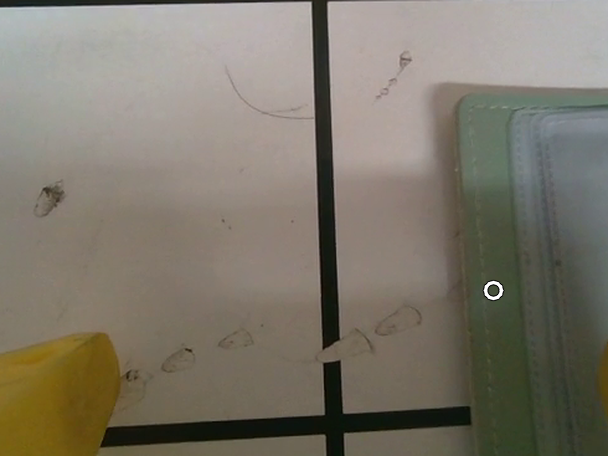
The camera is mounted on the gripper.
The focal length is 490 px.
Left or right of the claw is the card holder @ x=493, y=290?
right
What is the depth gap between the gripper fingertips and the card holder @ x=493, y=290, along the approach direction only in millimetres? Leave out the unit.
19
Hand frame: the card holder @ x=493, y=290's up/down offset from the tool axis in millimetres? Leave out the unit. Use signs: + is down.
-1
